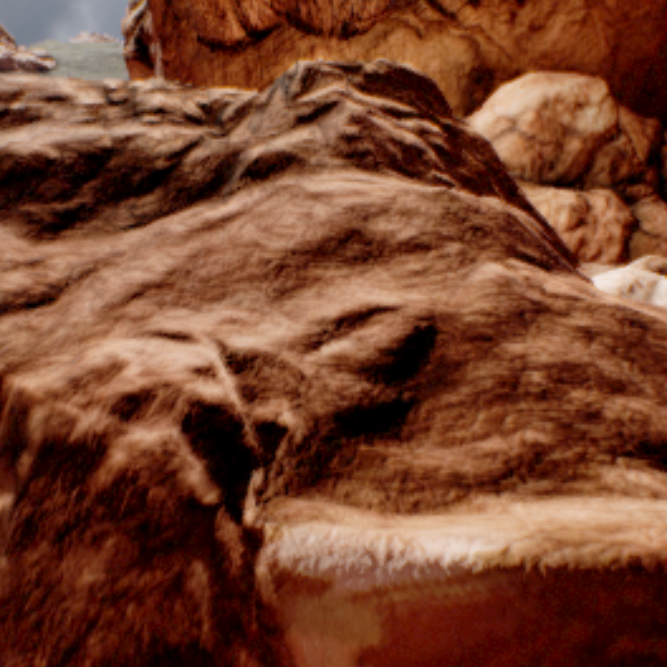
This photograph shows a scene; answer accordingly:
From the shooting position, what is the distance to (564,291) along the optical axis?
854 cm

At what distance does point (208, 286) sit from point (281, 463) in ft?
9.10

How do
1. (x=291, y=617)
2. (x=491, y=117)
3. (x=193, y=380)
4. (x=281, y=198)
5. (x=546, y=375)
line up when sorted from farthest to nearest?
1. (x=491, y=117)
2. (x=281, y=198)
3. (x=546, y=375)
4. (x=193, y=380)
5. (x=291, y=617)

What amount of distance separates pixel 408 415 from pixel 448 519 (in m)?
1.25

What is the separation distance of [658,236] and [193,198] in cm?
1997

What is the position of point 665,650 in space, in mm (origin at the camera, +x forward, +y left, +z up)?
(4916, -1927, -1871)

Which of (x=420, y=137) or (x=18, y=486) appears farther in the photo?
(x=420, y=137)

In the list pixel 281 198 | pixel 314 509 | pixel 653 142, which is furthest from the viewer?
pixel 653 142

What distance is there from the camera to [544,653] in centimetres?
490

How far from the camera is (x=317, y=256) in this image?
8565 mm

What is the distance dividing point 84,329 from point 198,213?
3495 millimetres

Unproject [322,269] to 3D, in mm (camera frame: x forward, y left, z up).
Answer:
(8339, 154, 656)

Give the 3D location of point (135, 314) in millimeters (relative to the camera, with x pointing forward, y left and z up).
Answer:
(7689, 1948, 181)

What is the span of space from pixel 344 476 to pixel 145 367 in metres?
2.04

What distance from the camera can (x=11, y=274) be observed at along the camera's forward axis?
9.19m

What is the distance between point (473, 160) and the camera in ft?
47.1

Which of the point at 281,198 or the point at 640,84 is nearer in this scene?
the point at 281,198

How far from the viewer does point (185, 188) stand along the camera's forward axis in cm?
1162

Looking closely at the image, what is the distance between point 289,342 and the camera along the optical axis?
714 cm

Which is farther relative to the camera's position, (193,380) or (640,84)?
(640,84)

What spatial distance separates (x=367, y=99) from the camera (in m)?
14.4

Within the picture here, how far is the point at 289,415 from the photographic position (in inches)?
248

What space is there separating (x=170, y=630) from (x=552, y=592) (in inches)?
100.0
